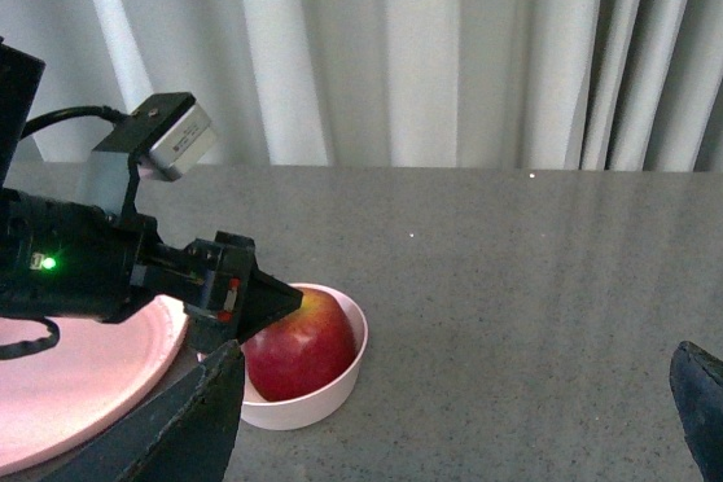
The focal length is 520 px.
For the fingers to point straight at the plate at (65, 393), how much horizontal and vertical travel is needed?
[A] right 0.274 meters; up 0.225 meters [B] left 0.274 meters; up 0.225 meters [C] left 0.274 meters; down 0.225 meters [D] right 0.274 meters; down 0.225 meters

C

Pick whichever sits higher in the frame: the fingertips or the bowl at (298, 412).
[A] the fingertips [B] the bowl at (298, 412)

A

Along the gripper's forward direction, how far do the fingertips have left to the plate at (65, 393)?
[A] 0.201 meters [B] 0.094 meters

A

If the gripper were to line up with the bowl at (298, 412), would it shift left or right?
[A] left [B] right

A

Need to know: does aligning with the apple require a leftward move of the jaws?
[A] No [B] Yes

B

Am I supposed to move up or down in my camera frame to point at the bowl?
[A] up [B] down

B

